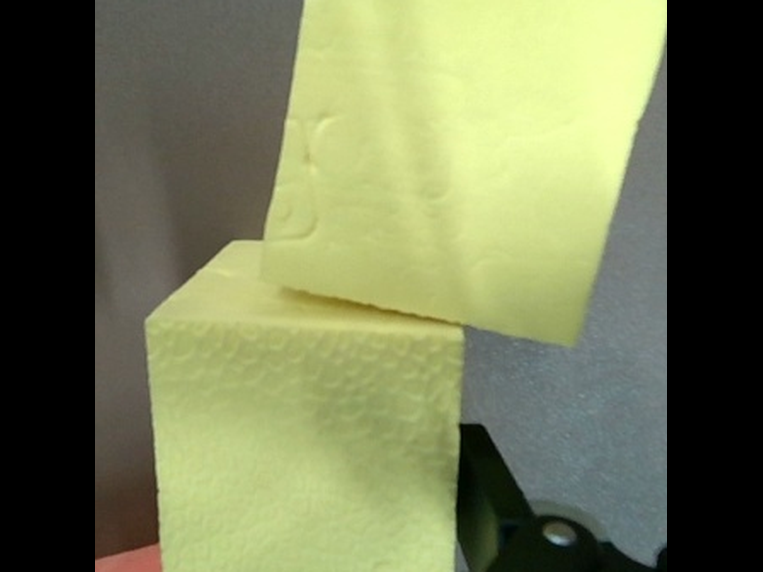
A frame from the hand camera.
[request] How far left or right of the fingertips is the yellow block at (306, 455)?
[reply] Right: 1.1 centimeters.
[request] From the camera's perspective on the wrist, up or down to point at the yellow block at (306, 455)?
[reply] Up.
